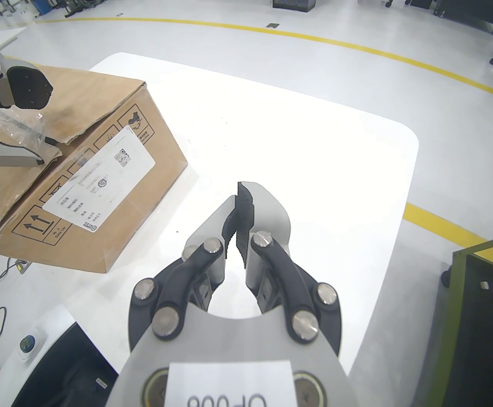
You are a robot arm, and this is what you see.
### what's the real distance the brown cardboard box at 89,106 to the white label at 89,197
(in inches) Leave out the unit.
4.4

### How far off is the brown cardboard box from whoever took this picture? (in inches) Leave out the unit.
8.6

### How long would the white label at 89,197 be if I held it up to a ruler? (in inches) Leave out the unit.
5.0

